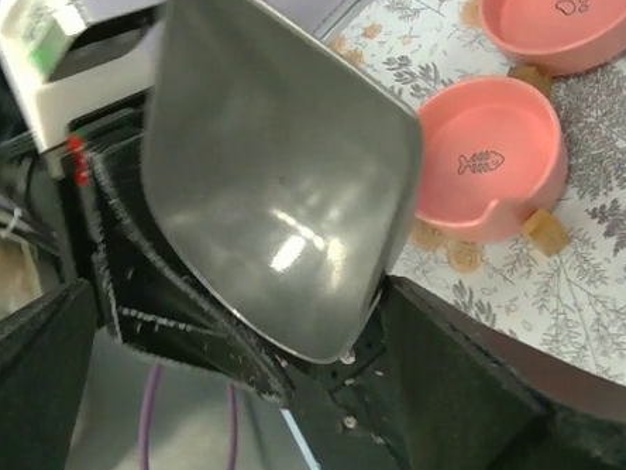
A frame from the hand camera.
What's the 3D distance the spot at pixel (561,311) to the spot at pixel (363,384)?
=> Best guess: 164 mm.
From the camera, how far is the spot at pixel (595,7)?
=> The camera is 497 mm from the spot at pixel (595,7).
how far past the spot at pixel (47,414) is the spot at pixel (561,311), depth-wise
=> Depth difference is 350 mm.
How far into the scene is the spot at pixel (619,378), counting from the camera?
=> Close to 428 mm.
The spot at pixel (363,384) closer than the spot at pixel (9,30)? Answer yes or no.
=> no
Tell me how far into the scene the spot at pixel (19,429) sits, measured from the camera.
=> 96 mm from the camera.
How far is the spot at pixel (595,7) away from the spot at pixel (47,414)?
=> My estimate is 516 mm.
